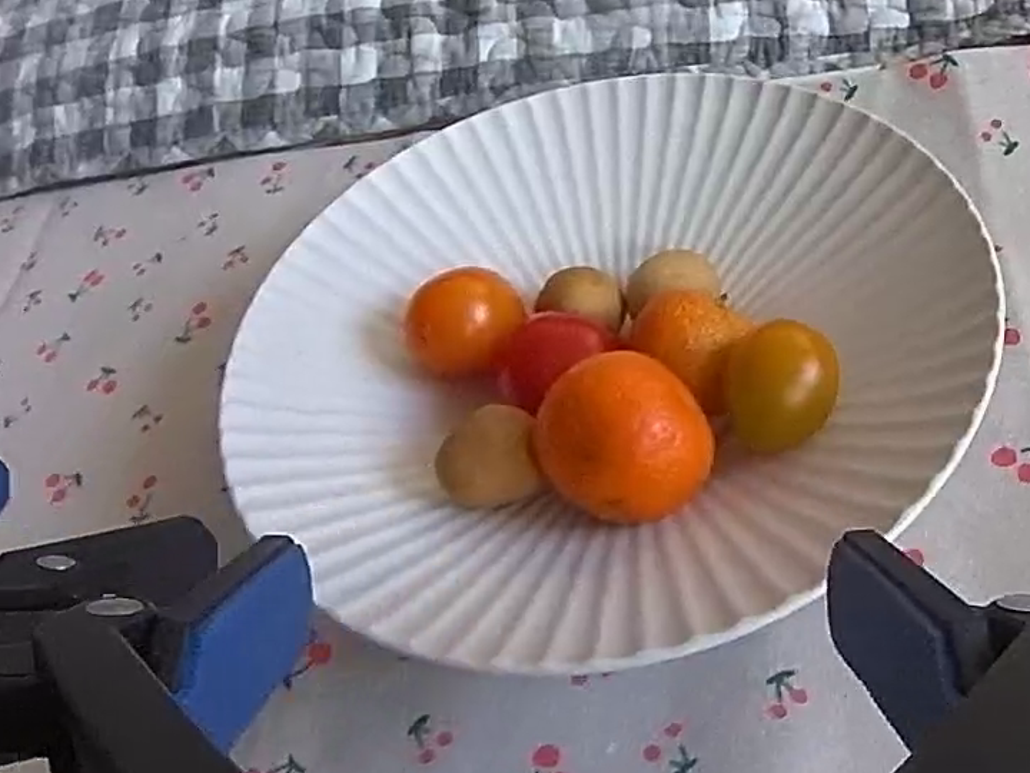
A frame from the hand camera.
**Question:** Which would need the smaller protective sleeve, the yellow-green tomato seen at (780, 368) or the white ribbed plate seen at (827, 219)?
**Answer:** the yellow-green tomato

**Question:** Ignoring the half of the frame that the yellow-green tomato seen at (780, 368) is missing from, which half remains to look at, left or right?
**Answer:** right

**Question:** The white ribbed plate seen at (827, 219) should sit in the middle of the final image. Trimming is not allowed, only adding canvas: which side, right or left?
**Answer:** right

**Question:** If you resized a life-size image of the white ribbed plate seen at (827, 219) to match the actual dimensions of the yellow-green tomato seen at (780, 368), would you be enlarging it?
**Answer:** no

